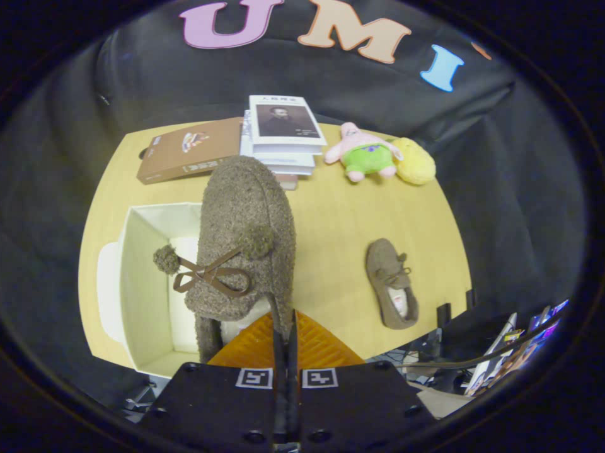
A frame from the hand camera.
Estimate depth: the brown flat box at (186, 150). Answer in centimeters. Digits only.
41

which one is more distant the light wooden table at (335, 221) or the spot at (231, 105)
spot at (231, 105)

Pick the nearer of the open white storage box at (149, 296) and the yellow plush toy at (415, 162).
open white storage box

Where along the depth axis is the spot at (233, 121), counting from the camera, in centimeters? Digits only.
46

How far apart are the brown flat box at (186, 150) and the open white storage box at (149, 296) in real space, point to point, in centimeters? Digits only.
38

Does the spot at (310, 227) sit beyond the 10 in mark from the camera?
yep

